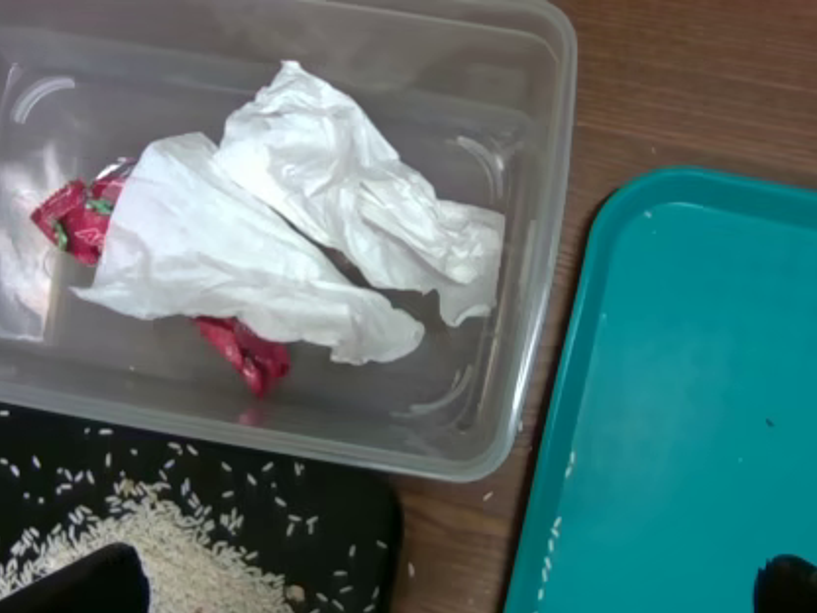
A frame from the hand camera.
the teal tray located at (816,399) left-right relation to gripper - right
distance camera to the teal tray - 32 cm
